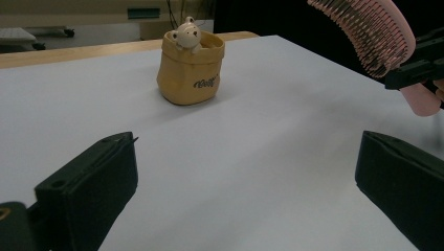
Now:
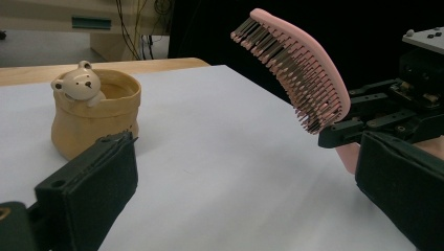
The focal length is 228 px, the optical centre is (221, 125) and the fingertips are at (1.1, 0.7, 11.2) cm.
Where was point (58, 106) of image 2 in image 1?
[166, 56]
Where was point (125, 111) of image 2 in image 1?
[215, 60]
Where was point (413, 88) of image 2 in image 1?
out of view
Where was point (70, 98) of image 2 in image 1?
[180, 47]
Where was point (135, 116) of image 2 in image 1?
[220, 67]
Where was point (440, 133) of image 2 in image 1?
out of view
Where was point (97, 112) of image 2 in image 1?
[197, 59]
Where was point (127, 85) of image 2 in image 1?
[211, 42]
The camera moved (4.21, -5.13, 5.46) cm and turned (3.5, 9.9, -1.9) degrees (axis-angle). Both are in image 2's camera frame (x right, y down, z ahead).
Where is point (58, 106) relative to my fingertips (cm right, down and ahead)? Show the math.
Same point in image 1: (166, 56)
Lens distortion: small
Without the rotation = (166, 56) rotated by (-3.5, -9.9, 1.9) degrees = (126, 65)
Disparity in x = 126 - 58 = 68 px
Pixels from centre = 126 - 221 = -95 px
Depth = (focal length * move right - pixels from centre * move ahead) / disparity = (228 * 4.21 - (-95) * 5.46) / 68 = (959.88 - (-518.7)) / 68 = 1478.58 / 68 = 21.7 cm
Right of the camera ≈ -15.7 cm
Down from the camera ≈ -1.8 cm
Offset = (right, down, depth) - fingertips = (-15.7, -1.8, 21.7) - (1.1, 0.7, 11.2) = (-16.8, -2.5, 10.5) cm
Would closing now pinch that exact spot? no
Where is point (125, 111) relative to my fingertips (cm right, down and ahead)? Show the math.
Same point in image 1: (215, 60)
Lens distortion: small
Without the rotation = (215, 60) rotated by (-3.5, -9.9, 1.9) degrees = (177, 73)
Disparity in x = 177 - 125 = 52 px
Pixels from centre = 177 - 221 = -44 px
Depth = (focal length * move right - pixels from centre * move ahead) / disparity = (228 * 4.21 - (-44) * 5.46) / 52 = (959.88 - (-240.24)) / 52 = 1200.12 / 52 = 23.1 cm
Right of the camera = (x - centre x) * depth / focal length = (125 - 221) * 23.1 / 228 = -9.7 cm
Down from the camera = (y - centre y) * depth / focal length = (111 - 125) * 23.1 / 228 = -1.4 cm
Offset = (right, down, depth) - fingertips = (-9.7, -1.4, 23.1) - (1.1, 0.7, 11.2) = (-10.8, -2.1, 11.9) cm
Would closing now pinch that exact spot? no
